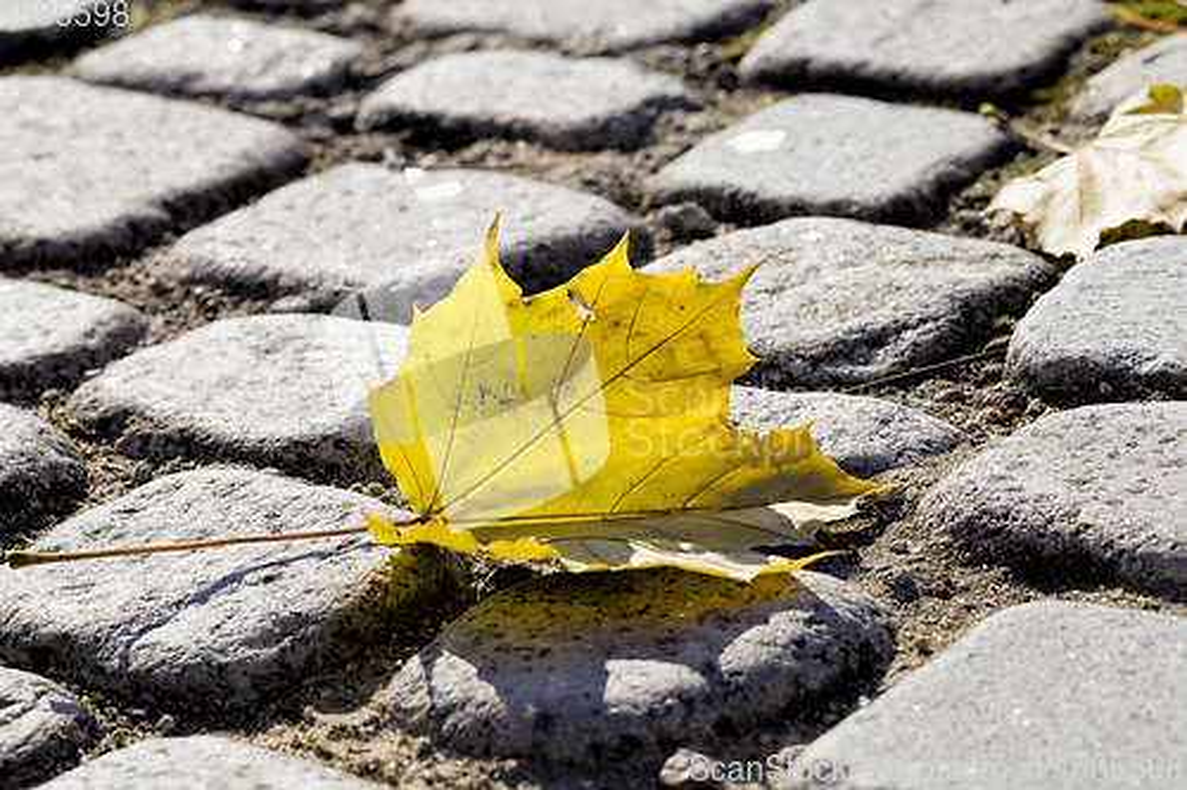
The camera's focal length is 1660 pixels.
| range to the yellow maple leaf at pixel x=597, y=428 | 38.4 centimeters |
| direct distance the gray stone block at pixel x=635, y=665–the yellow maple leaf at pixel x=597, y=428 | 5.9 centimeters |
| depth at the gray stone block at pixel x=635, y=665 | 35.4 centimeters |
